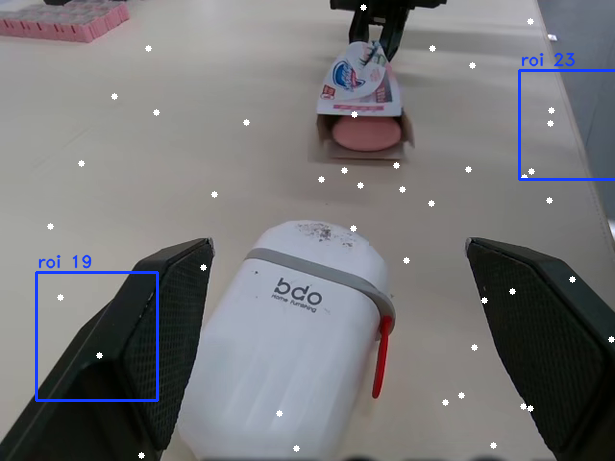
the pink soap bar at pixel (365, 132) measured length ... 5 centimetres
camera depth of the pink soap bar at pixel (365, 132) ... 27 centimetres
